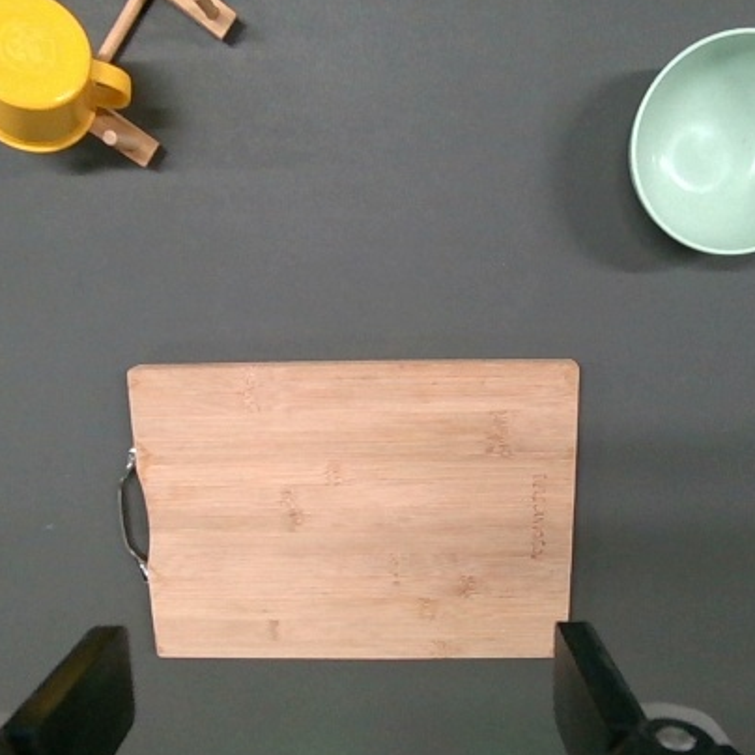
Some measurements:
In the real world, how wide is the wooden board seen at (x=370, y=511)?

32.6 cm

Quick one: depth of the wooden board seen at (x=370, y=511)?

55.5 cm

